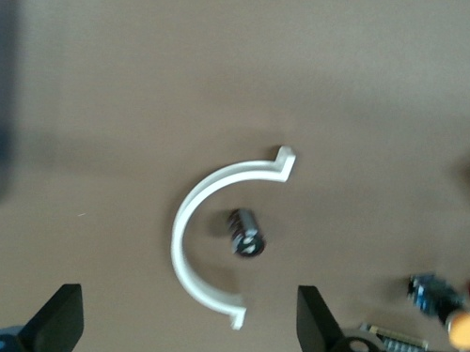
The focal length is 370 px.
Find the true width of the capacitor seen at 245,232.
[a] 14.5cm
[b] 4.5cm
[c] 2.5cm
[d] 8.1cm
c
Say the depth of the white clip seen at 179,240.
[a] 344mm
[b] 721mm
a
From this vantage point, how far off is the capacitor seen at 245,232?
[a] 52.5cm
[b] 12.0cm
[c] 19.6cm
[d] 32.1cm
d
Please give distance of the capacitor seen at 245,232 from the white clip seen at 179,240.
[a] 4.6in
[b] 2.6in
b
